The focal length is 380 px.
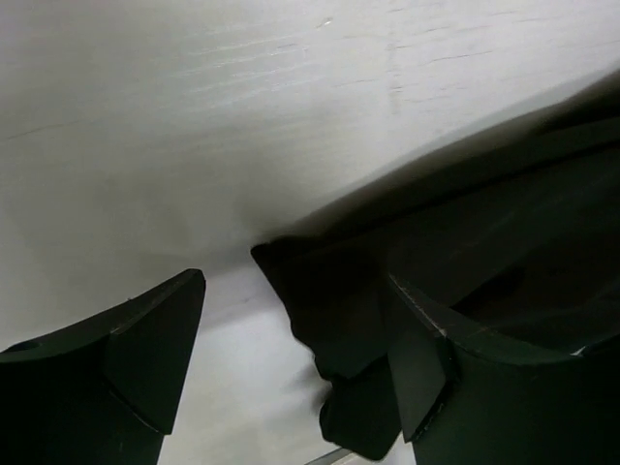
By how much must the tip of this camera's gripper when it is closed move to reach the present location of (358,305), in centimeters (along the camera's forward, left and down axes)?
(3.3, -3.2, 1.7)

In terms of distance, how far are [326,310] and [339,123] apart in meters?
0.087

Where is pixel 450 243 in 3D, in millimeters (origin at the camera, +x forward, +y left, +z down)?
(178, -70, 4)

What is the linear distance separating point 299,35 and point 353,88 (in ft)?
0.088

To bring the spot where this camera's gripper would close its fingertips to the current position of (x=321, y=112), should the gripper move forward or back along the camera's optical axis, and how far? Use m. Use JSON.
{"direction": "back", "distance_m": 0.021}

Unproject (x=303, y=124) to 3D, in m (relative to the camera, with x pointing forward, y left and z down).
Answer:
(0.128, 0.000, -0.038)

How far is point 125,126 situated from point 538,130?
0.597 ft

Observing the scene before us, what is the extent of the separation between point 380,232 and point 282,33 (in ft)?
0.293

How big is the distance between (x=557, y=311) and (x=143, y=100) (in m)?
0.257

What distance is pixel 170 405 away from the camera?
0.117m

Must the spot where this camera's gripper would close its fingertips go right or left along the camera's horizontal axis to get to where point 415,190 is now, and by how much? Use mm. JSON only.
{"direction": "right", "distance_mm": 55}

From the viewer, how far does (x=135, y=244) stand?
132 mm

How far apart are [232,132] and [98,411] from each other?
0.083 m

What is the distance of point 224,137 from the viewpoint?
11.9cm

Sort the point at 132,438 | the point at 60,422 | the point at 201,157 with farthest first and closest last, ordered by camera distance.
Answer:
1. the point at 201,157
2. the point at 132,438
3. the point at 60,422

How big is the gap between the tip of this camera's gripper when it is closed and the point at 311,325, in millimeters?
42

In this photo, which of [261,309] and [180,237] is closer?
[180,237]

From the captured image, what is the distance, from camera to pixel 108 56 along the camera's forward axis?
9.3 centimetres

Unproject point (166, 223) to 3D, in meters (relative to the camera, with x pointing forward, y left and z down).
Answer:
(0.132, 0.047, -0.004)

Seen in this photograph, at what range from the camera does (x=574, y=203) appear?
191mm

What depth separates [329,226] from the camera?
0.167 m

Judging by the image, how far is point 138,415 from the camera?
9.4 centimetres

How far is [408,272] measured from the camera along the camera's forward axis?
0.589 ft

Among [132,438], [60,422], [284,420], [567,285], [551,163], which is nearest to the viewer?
[60,422]

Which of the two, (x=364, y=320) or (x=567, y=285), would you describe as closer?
(x=364, y=320)

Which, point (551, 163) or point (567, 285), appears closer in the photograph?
point (551, 163)

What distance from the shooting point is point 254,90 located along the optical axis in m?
0.113
